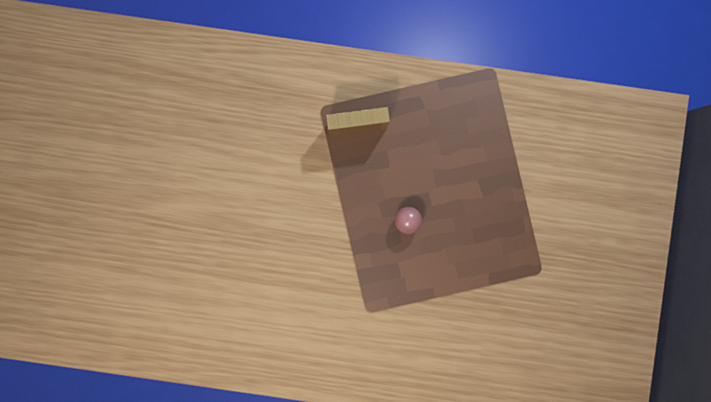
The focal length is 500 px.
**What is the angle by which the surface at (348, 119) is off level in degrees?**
0 deg

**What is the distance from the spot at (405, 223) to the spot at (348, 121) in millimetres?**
179 mm

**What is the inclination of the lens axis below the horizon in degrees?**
89 deg

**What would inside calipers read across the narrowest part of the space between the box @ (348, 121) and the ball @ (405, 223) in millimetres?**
131 mm

